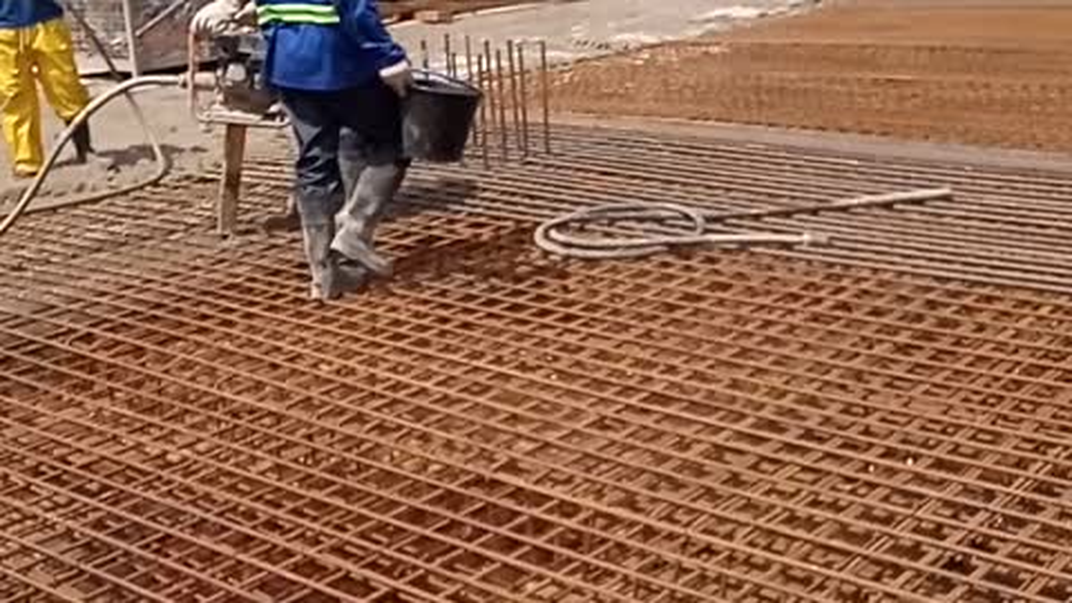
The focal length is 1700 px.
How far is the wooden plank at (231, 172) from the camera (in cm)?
596.5
